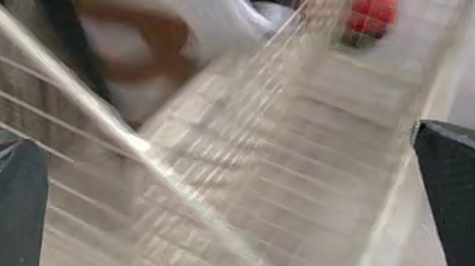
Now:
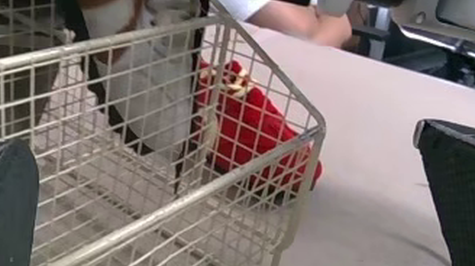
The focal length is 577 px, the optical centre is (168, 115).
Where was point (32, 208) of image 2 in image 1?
on the gripper
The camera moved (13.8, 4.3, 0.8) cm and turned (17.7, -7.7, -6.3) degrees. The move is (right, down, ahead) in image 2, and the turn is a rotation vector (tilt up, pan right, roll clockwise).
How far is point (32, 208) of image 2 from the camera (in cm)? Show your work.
Same point in image 1: it moves with the camera, so can't triangulate
Estimated depth ≈ 9.4 cm
